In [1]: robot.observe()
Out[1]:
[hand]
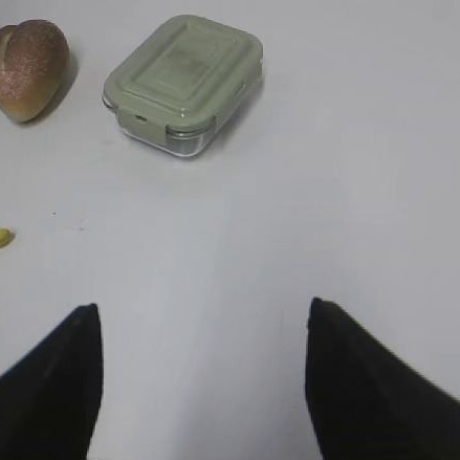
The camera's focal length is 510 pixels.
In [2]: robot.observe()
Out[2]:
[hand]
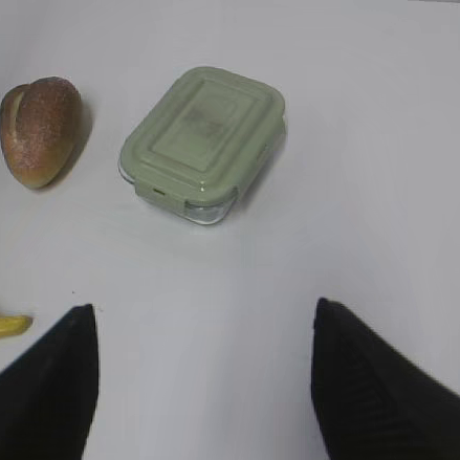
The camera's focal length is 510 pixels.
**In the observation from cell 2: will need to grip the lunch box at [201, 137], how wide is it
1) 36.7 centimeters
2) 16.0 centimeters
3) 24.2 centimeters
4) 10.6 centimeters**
4

